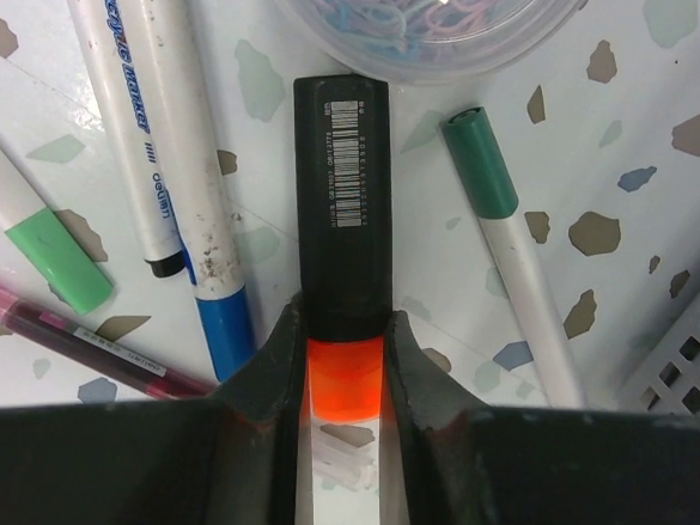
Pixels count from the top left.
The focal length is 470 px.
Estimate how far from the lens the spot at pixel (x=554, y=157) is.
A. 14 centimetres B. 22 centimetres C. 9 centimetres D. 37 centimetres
A. 14 centimetres

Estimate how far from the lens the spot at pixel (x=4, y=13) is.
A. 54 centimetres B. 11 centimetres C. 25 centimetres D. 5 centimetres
B. 11 centimetres

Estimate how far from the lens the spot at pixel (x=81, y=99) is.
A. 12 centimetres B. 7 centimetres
A. 12 centimetres

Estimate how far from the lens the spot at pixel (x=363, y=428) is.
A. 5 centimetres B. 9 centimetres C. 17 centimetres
C. 17 centimetres

